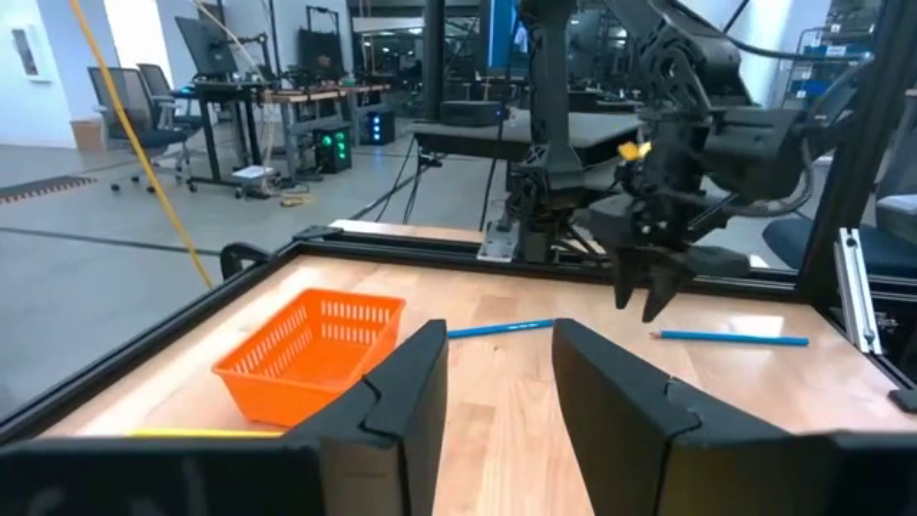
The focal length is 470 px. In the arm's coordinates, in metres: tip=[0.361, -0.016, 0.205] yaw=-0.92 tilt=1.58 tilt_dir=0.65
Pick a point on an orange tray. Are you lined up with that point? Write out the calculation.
Orange tray: pixel (323, 343)
Spot straight below the gripper: below the picture
Error right in the picture ≈ -0.150 m
Error up in the picture ≈ 0.336 m
Picture right, in the arm's axes = (cos(yaw), sin(yaw)) = (cos(-0.92), sin(-0.92)) = (0.606, -0.796)
Picture up, in the arm's axes = (-sin(yaw), cos(yaw)) = (0.796, 0.606)
Move = error right · picture right + error up · picture up = -0.150 · (0.606, -0.796) + 0.336 · (0.796, 0.606) = (0.177, 0.323) m
Target = tip + move = (0.361, -0.016) + (0.177, 0.323) = (0.538, 0.307) m
Length of the move = √(0.177² + 0.323²) = 0.368 m
Lined up (within 0.02 m)? 0.368 ≥ 0.02, so no
